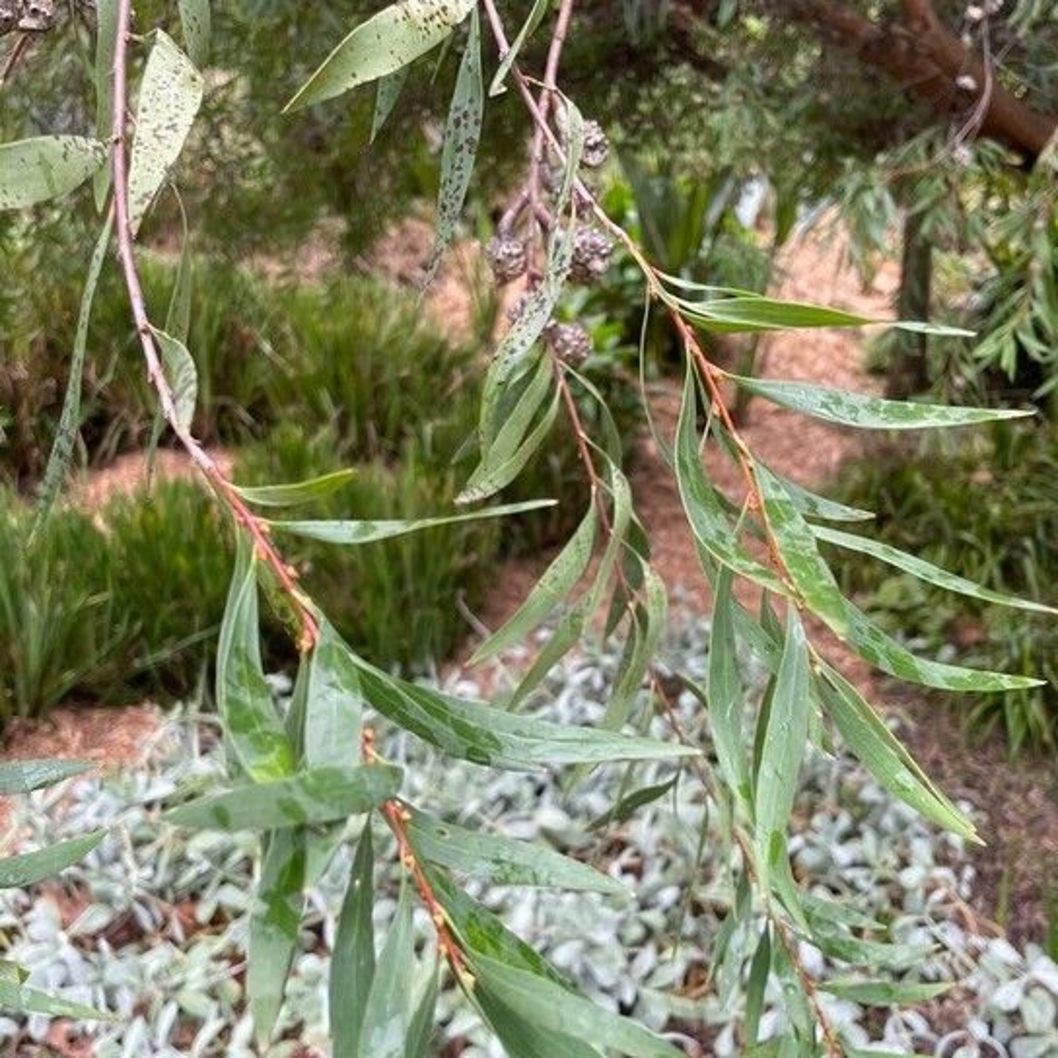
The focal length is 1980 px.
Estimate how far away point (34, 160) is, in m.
0.55
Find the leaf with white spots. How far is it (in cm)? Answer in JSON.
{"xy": [162, 121], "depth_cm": 54.8}
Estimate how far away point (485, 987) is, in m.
0.55
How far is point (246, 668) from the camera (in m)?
0.54
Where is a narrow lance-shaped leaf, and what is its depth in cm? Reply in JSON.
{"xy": [498, 728], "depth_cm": 56.9}
